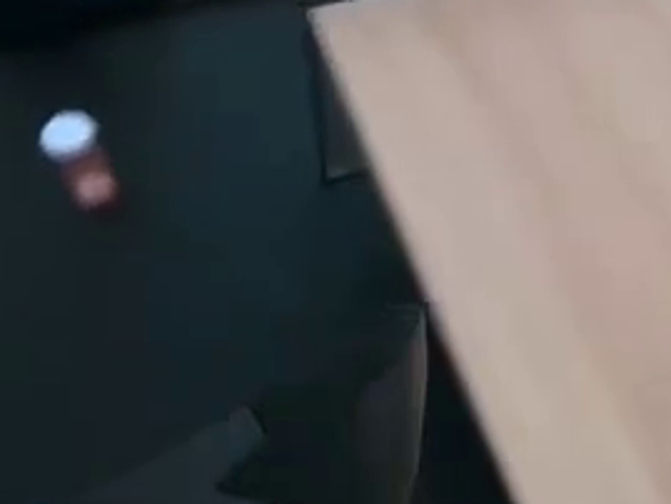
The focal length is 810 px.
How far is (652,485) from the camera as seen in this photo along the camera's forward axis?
28.2 centimetres

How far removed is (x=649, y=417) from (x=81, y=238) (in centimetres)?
37.0

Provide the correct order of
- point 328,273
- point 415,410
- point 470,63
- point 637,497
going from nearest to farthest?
1. point 415,410
2. point 637,497
3. point 470,63
4. point 328,273

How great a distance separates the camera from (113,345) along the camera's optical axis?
49.8 cm

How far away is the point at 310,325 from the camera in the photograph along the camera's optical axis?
493 millimetres

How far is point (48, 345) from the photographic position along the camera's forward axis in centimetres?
50.1

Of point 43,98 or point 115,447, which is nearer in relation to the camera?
point 115,447

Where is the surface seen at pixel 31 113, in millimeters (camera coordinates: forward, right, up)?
(595, -200, 95)

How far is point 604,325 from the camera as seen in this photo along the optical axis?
0.317 m

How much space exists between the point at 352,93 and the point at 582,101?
112 millimetres

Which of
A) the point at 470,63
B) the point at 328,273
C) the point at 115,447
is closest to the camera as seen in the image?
the point at 470,63

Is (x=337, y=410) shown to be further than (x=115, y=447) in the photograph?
No

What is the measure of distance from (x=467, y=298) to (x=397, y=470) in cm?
24.5

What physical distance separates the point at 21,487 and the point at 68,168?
177 mm

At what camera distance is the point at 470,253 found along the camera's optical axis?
341 millimetres

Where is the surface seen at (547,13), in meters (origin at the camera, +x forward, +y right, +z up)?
(0.415, 0.113, 0.128)

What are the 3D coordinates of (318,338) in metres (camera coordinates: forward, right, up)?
(0.489, -0.007, -0.050)

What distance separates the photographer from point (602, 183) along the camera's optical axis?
13.93 inches

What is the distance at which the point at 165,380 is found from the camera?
0.483m

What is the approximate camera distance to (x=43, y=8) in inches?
24.69

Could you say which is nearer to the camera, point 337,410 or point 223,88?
point 337,410

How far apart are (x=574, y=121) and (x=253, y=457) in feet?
1.111
